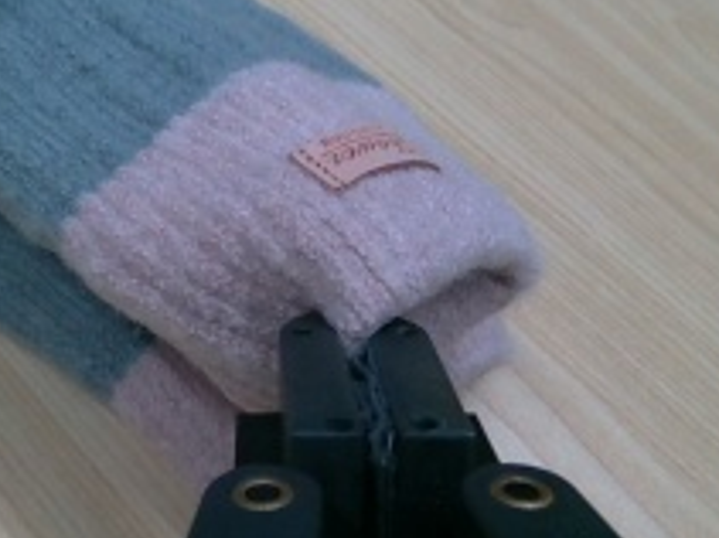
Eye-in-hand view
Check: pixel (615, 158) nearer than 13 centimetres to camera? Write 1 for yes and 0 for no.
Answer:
0
